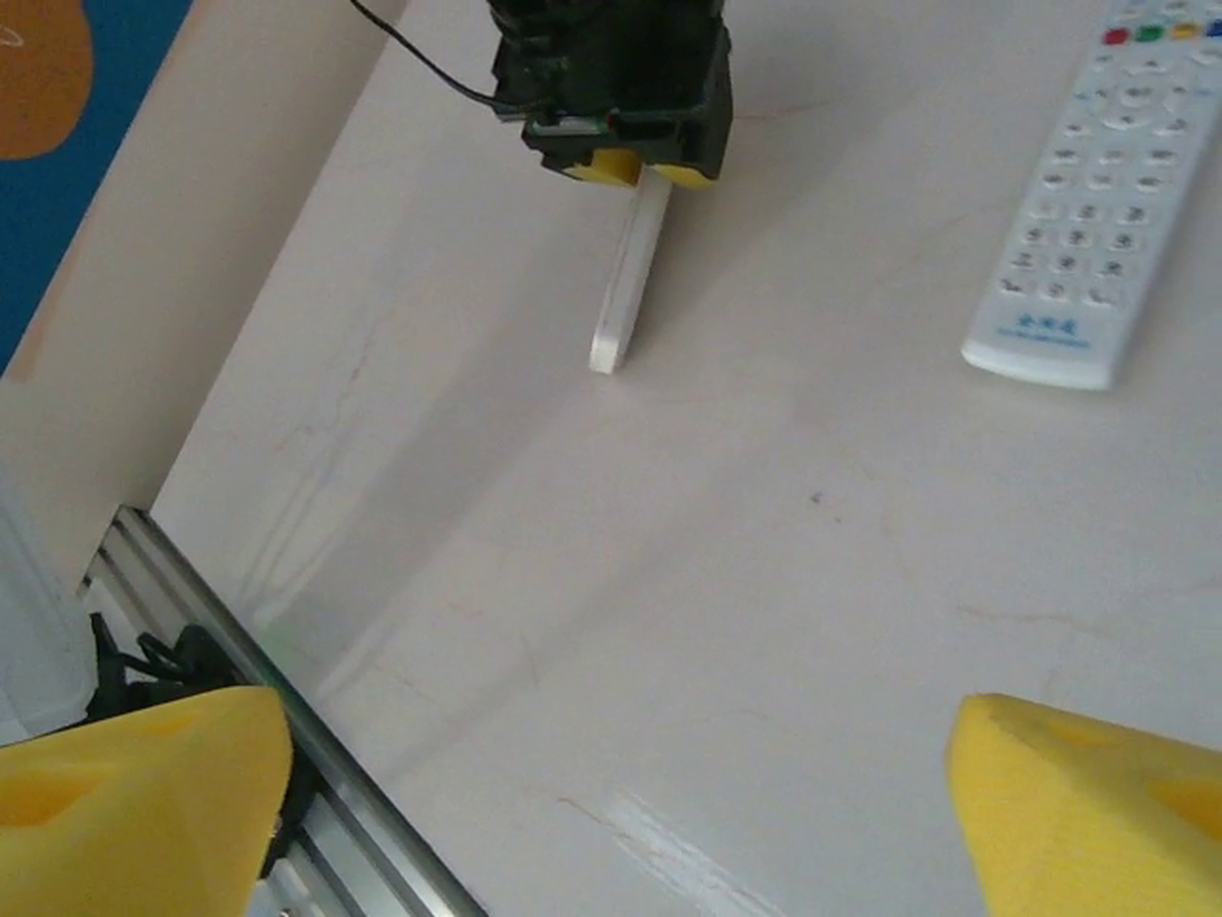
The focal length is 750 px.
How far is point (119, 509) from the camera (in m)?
0.69
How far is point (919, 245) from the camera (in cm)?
31.9
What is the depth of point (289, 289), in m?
0.64
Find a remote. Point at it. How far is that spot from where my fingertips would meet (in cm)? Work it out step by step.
Where the fingertips would meet: at (618, 727), depth: about 9.4 cm
Remote: at (1098, 211), depth: about 25.9 cm
Ahead = object depth - fingertip depth = 25.9 - 9.4 = 16.5 cm
Right of the fingertips: about 17.0 cm
Down from the fingertips: about -12.0 cm
Total distance = sqrt(ahead^2 + right^2 + down^2) = sqrt(16.5^2 + 17.0^2 + (-12.0)^2) = 26.6 cm
